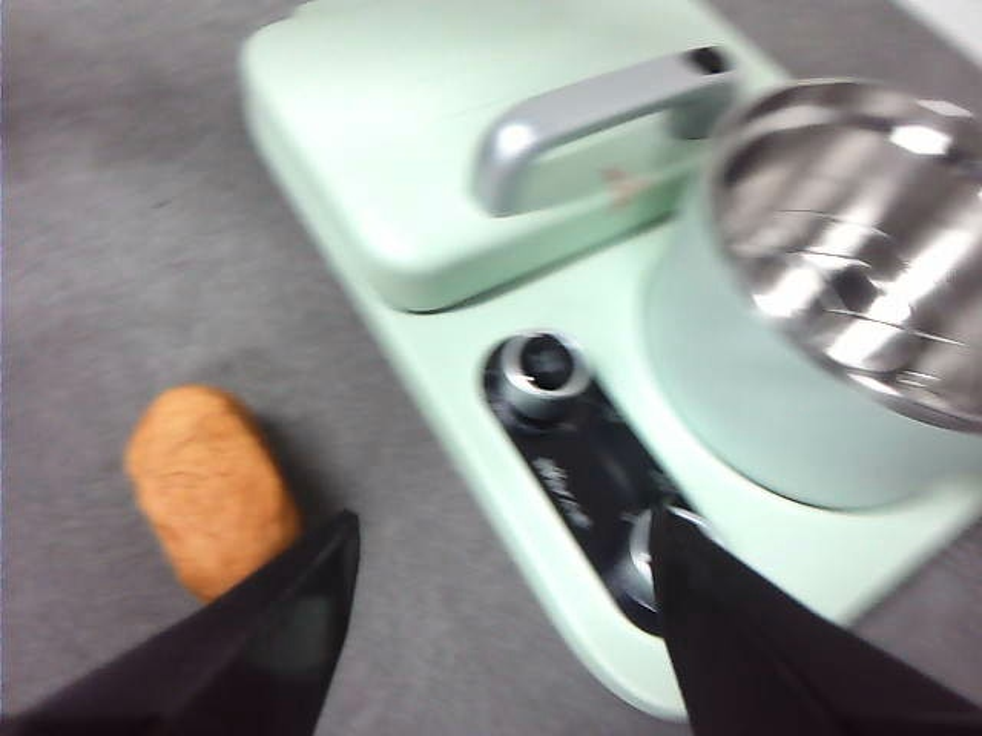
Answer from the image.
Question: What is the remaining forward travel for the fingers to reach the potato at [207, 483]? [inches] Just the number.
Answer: 4.9

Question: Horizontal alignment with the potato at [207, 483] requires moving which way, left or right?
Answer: left

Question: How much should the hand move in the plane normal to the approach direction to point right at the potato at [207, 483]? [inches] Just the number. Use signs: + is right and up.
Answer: [-4.4, -2.5]

